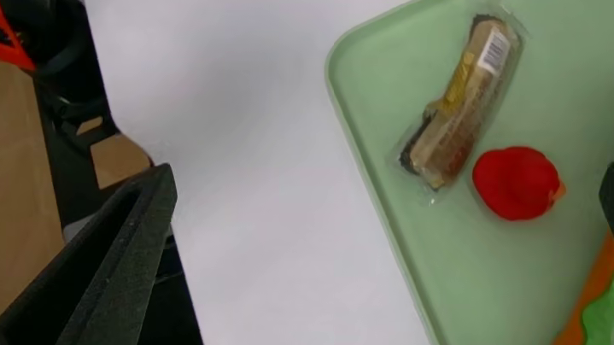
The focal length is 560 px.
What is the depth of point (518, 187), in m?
0.32
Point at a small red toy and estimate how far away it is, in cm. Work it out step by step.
Pixel: (517, 183)
Opposite edges: (482, 199), (552, 164)
Size in pixels = sqrt((552 - 482)**2 + (199 - 164)**2) = 78 px
Actual size ~ 4.5 cm
Distance from the camera = focal length * actual size / size in pixels = 560 * 4.5 / 78 = 32.3 cm
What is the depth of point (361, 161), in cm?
36.5
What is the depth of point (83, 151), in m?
0.57
